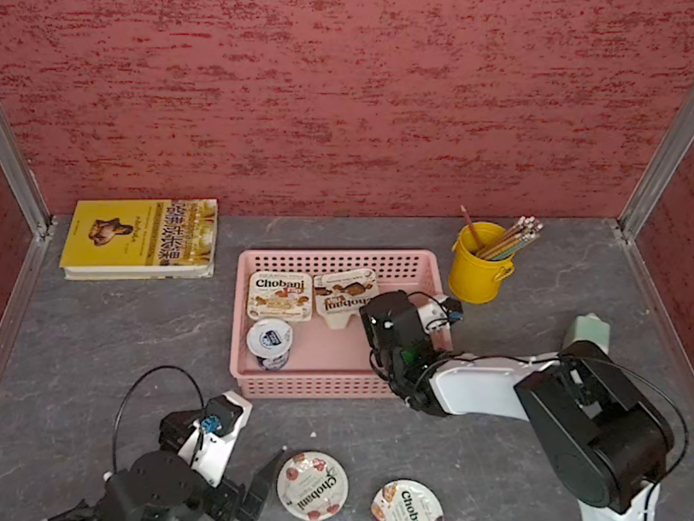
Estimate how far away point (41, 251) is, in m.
1.224
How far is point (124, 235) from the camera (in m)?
1.156
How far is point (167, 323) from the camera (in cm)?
107.6
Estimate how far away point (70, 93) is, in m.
1.043
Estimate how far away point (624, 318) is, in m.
1.096
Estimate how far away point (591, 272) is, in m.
1.163
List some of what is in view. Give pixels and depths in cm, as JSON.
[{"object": "Chobani Flip strawberry yogurt", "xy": [271, 294], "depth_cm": 106.2}, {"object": "yellow metal pencil cup", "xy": [475, 278], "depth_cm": 106.1}, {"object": "yellow book", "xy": [105, 239], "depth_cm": 115.1}, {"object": "Chobani passion fruit yogurt tub", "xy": [408, 514], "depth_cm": 81.8}, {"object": "bundle of coloured pencils", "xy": [524, 231], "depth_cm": 99.2}]
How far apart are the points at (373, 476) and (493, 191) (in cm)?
61.5
